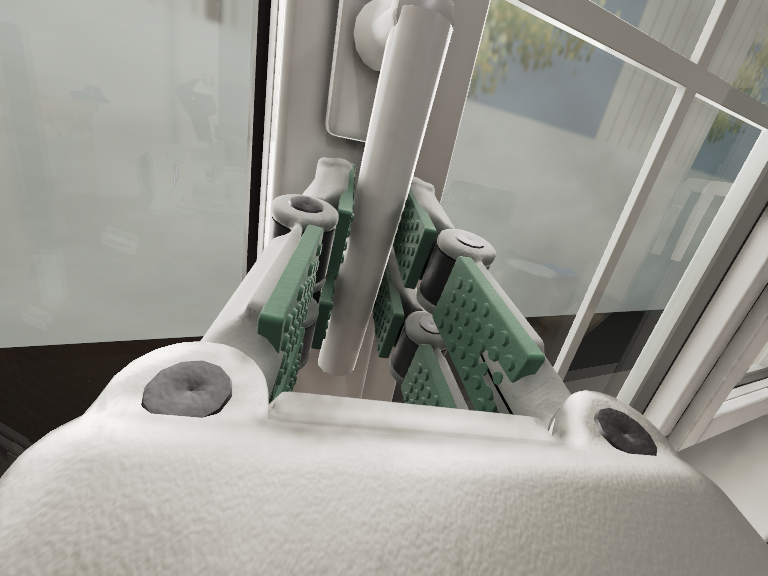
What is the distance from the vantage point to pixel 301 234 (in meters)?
0.078

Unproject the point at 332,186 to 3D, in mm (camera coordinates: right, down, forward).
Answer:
(-15, -29, 100)

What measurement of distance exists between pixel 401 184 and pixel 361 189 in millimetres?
13

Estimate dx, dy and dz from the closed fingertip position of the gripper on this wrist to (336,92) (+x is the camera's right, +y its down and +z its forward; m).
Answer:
(-0.010, -0.059, 0.001)

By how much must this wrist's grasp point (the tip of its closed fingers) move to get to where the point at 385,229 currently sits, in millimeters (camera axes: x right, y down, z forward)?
(8, -6, -14)

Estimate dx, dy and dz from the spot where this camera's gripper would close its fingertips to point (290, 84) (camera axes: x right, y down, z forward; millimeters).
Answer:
(-28, -62, 2)

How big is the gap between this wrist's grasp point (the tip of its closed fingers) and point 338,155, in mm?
48

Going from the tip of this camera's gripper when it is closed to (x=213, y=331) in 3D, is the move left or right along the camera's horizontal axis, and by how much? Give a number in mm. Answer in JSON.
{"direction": "left", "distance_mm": 18}

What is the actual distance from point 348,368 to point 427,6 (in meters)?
0.120

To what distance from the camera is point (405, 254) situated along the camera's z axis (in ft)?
0.355

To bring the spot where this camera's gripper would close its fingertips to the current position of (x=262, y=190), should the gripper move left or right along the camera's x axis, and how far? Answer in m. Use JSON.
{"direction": "left", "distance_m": 0.052}

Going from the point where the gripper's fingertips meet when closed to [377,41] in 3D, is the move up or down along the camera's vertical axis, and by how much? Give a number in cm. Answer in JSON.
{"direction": "up", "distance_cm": 6.2}

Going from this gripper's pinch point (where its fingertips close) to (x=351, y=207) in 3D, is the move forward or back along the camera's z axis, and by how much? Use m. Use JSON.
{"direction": "back", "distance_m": 0.036}

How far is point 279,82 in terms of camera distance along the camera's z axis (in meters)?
0.132

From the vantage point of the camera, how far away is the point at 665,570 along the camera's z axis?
0.107 feet

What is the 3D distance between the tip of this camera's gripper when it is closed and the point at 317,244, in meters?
0.056

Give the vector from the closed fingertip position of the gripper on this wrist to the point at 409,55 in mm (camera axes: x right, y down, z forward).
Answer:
(14, -50, -32)

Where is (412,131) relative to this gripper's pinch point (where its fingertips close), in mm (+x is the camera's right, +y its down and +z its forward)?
(16, -33, -24)

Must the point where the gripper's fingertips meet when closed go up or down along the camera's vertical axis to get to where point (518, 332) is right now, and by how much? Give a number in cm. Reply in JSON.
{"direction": "down", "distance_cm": 2.2}
